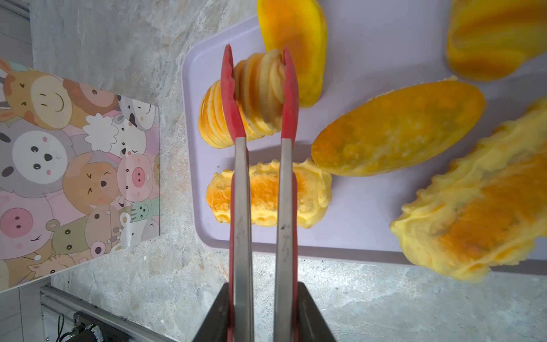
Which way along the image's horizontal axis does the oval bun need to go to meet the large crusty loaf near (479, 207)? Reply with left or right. right
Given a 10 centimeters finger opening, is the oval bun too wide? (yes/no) no
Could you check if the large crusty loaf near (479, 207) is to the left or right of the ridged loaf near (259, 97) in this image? right
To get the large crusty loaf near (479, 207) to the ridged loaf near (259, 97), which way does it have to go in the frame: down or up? up
